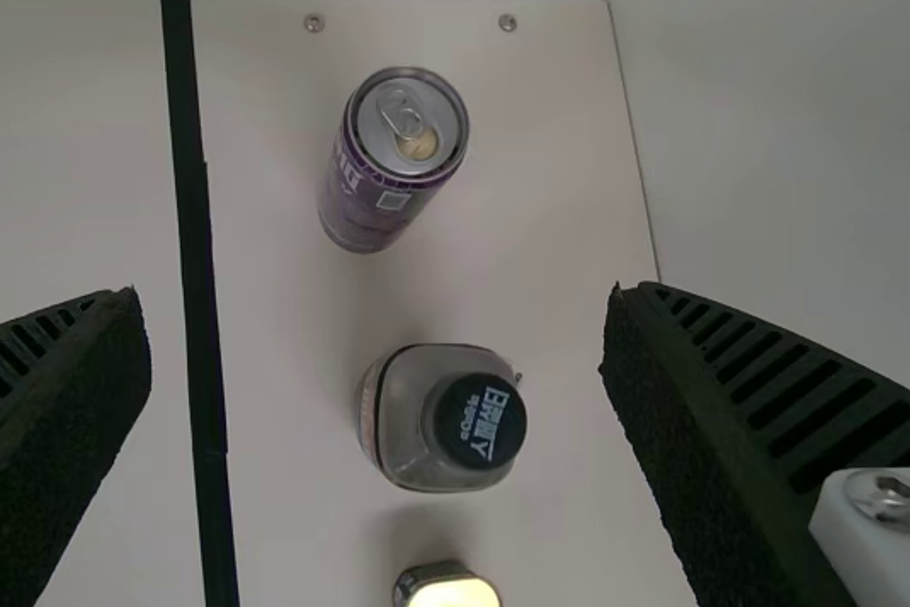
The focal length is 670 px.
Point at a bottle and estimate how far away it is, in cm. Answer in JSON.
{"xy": [441, 405], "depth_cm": 25.9}
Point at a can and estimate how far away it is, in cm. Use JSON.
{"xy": [402, 138], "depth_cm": 29.1}
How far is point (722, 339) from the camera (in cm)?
9.3
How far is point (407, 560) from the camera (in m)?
0.402
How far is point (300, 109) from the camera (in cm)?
44.0
